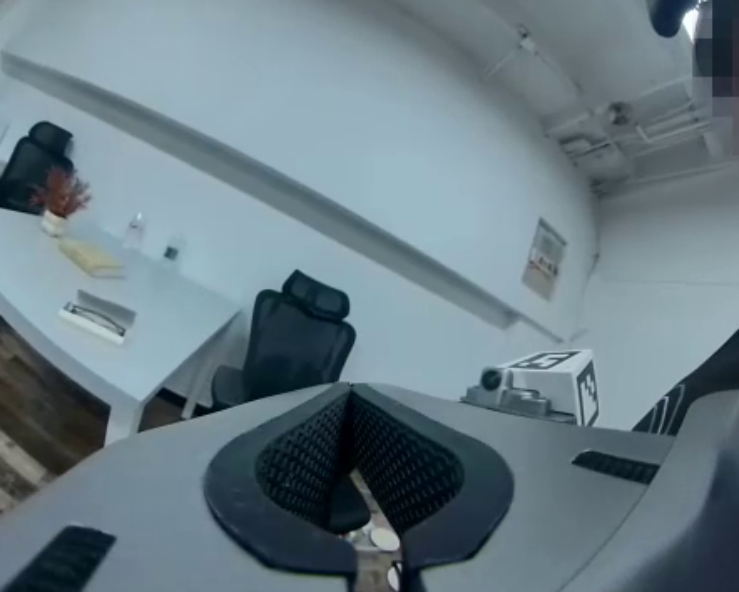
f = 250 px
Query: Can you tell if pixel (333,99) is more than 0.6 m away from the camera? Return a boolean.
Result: True
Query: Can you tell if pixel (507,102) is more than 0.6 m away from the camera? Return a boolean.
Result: True
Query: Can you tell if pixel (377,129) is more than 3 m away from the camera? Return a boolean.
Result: False
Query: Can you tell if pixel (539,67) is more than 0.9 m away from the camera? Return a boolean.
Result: True
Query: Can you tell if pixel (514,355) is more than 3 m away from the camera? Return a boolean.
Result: False
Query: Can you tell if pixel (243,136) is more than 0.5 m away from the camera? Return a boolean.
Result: True
